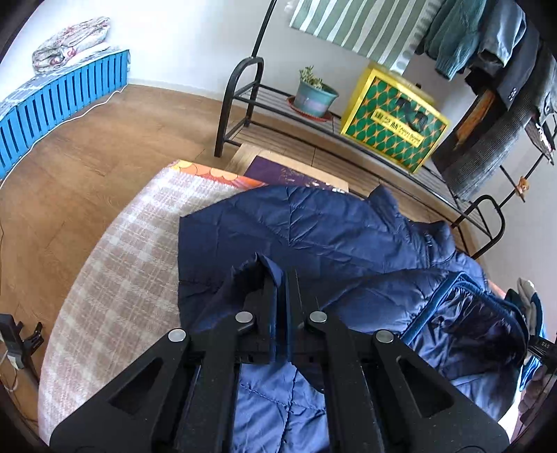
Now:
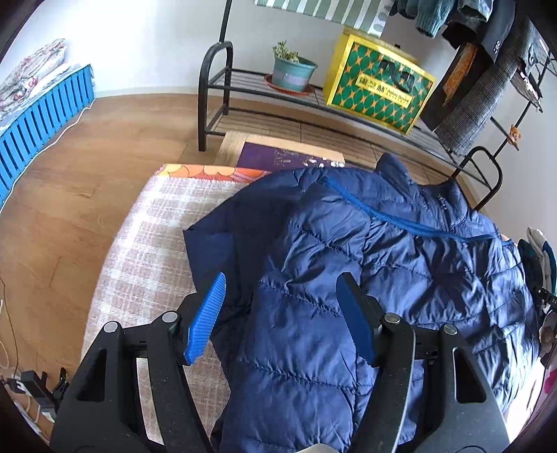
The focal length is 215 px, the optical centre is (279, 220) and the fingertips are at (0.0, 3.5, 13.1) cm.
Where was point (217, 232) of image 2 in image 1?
[207, 224]
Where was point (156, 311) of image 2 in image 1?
[141, 278]
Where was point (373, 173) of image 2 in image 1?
[363, 201]
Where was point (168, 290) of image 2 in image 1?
[155, 263]
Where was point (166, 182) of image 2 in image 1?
[176, 175]
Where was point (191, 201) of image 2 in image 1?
[193, 196]
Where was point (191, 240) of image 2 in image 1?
[184, 226]
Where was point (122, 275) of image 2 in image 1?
[119, 242]
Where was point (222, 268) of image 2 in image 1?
[204, 253]
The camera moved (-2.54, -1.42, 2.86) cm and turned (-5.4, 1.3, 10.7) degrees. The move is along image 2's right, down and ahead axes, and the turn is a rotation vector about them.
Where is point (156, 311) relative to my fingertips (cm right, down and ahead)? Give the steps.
In image 1: (141, 278)
Lens distortion: large, but it mostly cancels out here
Without the rotation = (141, 278) rotated by (5.4, -1.3, -10.7) degrees = (149, 282)
Shift in y = 282 - 311 = -29 px
Pixels from centre = 282 - 220 = 62 px
Depth = (focal length * move down - pixels from centre * move ahead) / shift = (215 * (-1.42) - 62 * 2.86) / (-29) = (-305.3 - 177.32) / (-29) = -482.62 / (-29) = 16.6 cm
Right of the camera ~ -11.7 cm
Down from the camera ~ 8.7 cm
Offset = (right, down, depth) - fingertips = (-11.7, 8.7, 16.6) - (0.0, 3.5, 13.1) = (-11.7, 5.2, 3.5) cm
Between the fingers? no
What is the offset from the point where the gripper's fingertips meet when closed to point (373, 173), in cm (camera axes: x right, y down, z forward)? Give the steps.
In image 1: (363, 201)
Lens distortion: too large to triangulate
Estimated depth ~ 28.6 cm
Right of the camera ~ 13.7 cm
Down from the camera ~ -6.8 cm
Offset = (right, down, depth) - fingertips = (13.7, -6.8, 28.6) - (0.0, 3.5, 13.1) = (13.7, -10.3, 15.5) cm
Between the fingers? no
